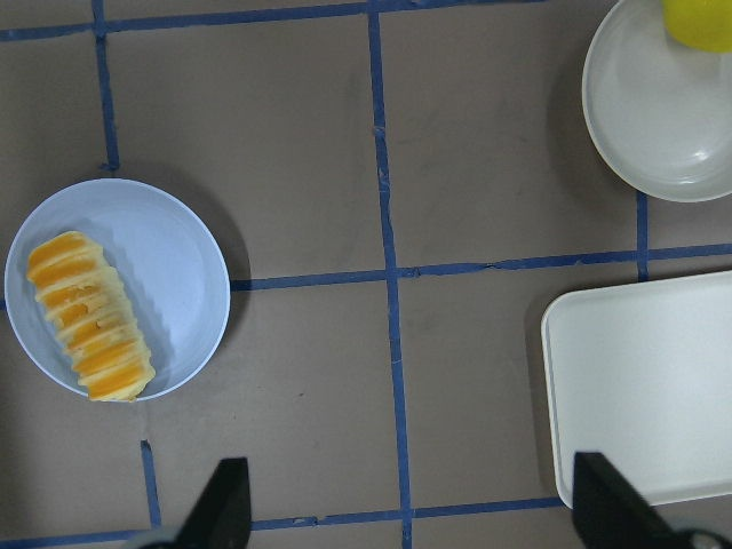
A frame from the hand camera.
How far am I from the plate near (166,256), measured at the fingertips? I need it in mm. Just the number. 395
